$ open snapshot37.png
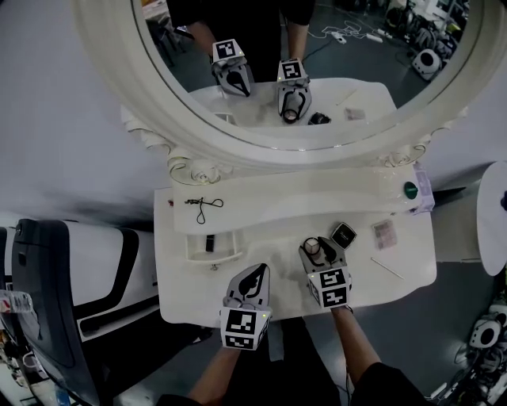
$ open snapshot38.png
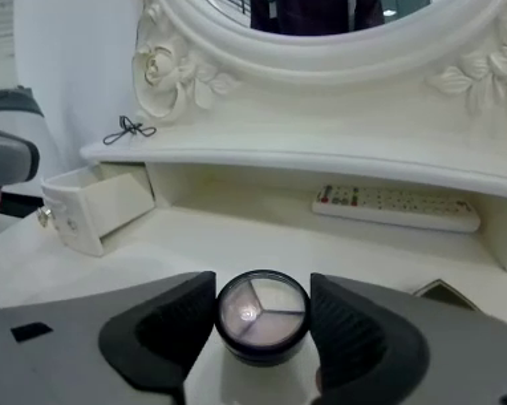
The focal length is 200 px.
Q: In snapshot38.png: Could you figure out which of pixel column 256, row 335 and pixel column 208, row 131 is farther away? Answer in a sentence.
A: Pixel column 208, row 131 sits farther back.
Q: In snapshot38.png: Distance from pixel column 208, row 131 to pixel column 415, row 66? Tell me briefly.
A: Around 24.8 centimeters, point to point.
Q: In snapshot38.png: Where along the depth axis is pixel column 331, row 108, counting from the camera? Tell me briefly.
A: 20.4 centimeters or so.
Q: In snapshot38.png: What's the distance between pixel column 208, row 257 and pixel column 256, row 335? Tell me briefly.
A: Approximately 11.5 centimeters.
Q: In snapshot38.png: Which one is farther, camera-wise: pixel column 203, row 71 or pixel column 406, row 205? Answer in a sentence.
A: Pixel column 203, row 71, it's more distant.
